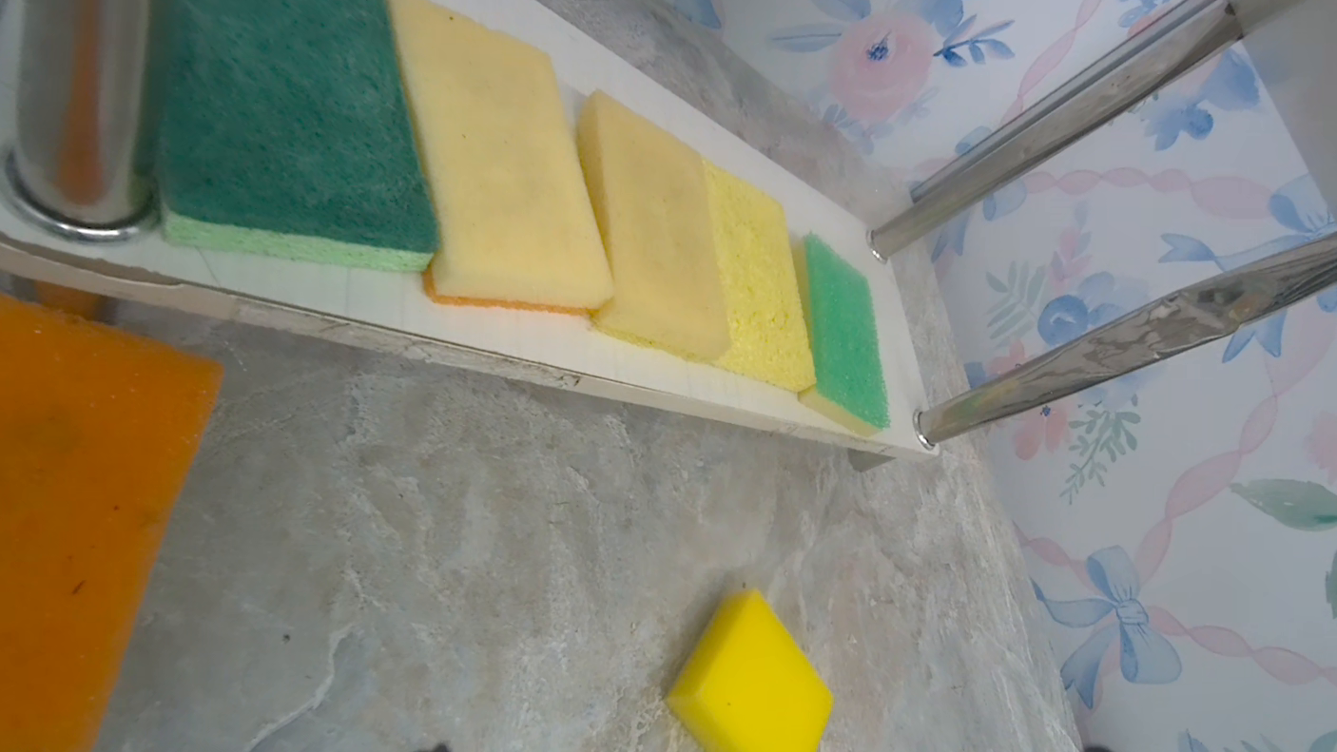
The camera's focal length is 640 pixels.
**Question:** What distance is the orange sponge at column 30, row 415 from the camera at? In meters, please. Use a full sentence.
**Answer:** Looking through the camera, the orange sponge at column 30, row 415 is about 0.182 m away.

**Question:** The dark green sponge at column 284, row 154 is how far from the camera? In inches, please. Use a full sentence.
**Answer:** The dark green sponge at column 284, row 154 appears at a camera distance of 7.6 in.

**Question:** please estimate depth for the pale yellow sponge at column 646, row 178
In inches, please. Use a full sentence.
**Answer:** The z-distance from the camera to the pale yellow sponge at column 646, row 178 is 12.4 in.

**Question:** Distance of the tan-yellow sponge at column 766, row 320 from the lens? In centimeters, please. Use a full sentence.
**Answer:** In this image, the depth of the tan-yellow sponge at column 766, row 320 is roughly 36.3 cm.

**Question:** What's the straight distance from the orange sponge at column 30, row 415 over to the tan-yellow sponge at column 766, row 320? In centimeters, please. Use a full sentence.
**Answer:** From the orange sponge at column 30, row 415 to the tan-yellow sponge at column 766, row 320 it is 28.3 cm.

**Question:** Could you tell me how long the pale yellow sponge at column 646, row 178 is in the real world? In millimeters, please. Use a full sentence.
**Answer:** The maximum extent of the pale yellow sponge at column 646, row 178 is roughly 117 mm.

